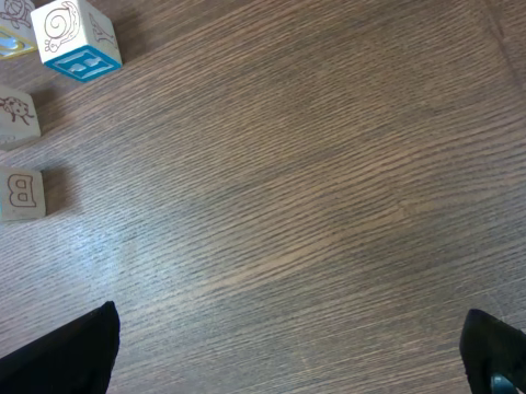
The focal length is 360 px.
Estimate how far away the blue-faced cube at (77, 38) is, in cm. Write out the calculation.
Physical size: about 4.2 cm
Endpoints: (38, 50), (113, 29)
Size in the image = sqrt((113 - 38)^2 + (50 - 29)^2) = 78 px
Depth = focal length * physical size / size in the image = 360 * 4.2 / 78 = 19.4 cm
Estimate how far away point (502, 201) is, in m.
0.18
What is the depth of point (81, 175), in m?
0.22
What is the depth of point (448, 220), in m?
0.18
